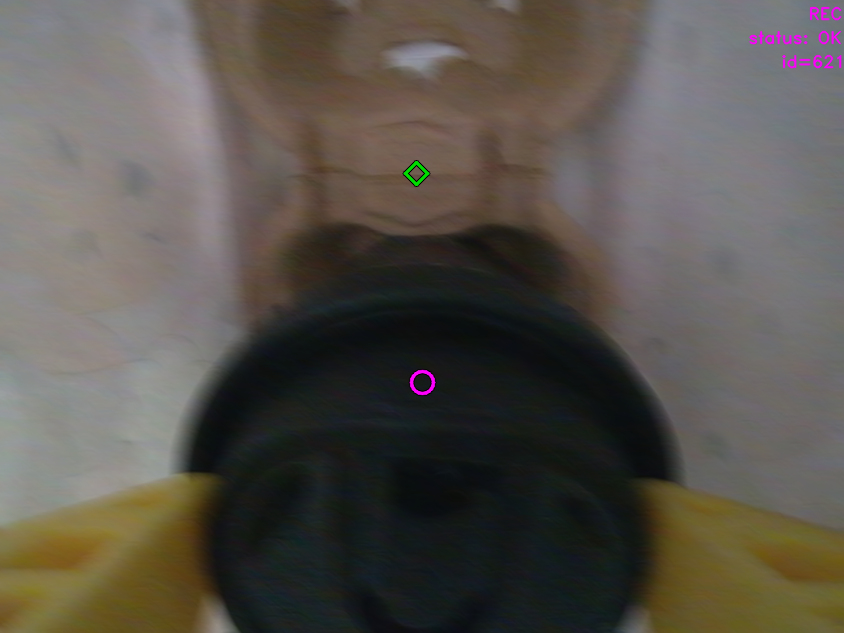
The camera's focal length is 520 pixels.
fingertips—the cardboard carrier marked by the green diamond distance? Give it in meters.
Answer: 0.086
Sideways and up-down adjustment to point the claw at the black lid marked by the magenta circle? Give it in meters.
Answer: 0.001 left, 0.030 up
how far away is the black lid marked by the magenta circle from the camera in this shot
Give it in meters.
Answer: 0.074
